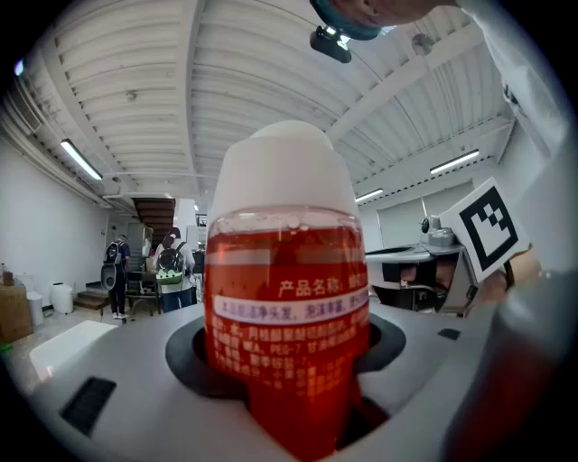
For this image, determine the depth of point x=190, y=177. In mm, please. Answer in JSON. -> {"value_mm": 2621}
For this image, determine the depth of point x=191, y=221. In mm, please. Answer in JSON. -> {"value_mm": 3841}
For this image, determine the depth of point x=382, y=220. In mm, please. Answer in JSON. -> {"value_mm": 4211}
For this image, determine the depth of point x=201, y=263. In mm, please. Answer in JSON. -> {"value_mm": 2955}
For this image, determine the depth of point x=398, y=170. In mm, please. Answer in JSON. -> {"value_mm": 2621}
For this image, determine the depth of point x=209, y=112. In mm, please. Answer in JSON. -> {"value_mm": 1276}
